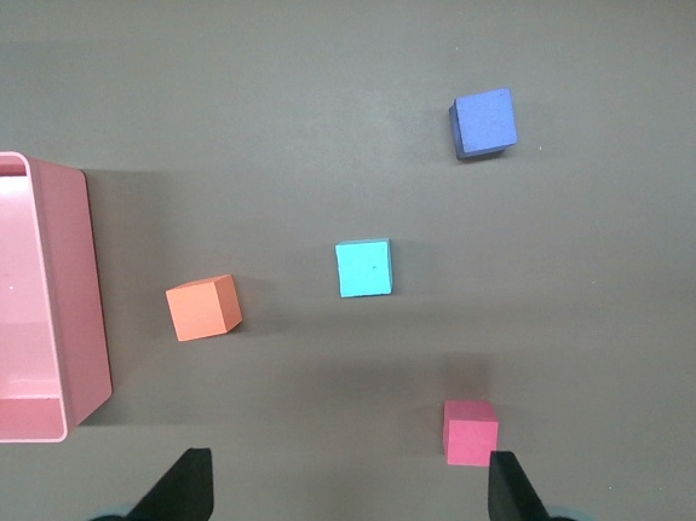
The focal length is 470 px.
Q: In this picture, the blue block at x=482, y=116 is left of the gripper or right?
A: I'm going with right.
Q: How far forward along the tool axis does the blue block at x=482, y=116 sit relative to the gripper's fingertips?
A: Approx. 35.4 cm.
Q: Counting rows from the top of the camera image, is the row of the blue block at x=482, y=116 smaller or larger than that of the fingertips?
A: The row number is smaller for the blue block at x=482, y=116.
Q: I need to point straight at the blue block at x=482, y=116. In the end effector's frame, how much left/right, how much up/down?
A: Go 11.6 cm to the right and 21.1 cm up.
